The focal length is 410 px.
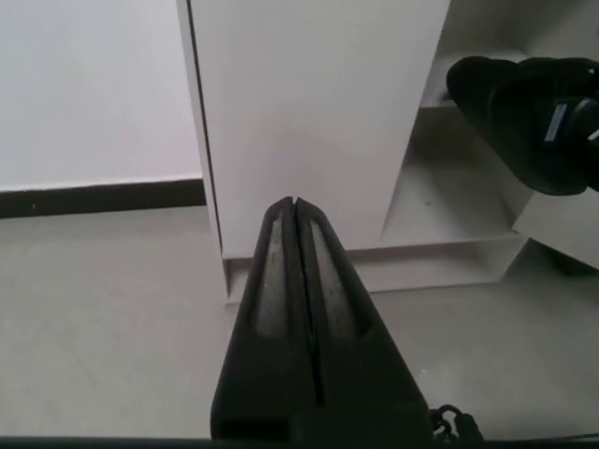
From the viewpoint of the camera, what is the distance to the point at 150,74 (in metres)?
0.54

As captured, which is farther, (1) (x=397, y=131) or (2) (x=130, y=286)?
(2) (x=130, y=286)

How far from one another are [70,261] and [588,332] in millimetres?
790

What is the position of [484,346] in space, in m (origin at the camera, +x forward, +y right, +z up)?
(0.590, 0.258, -0.171)

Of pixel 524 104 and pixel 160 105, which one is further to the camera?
pixel 160 105

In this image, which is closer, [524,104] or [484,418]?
[524,104]

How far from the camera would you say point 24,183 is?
0.62 metres

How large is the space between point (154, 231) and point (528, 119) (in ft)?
1.78

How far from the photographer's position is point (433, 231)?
55.4 centimetres

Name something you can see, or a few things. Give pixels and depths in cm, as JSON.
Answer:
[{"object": "floor", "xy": [50, 326], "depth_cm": 55.2}]

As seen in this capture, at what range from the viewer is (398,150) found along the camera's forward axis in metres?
0.43

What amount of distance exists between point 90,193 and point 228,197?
35.3 cm

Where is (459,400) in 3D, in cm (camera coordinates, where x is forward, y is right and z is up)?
(53.7, 20.5, -22.8)

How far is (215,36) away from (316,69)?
88 mm

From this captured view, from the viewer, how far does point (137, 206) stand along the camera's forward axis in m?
0.68

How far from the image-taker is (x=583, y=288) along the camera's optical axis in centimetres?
66.3

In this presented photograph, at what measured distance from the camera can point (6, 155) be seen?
0.59 meters

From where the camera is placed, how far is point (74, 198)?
25.60 inches
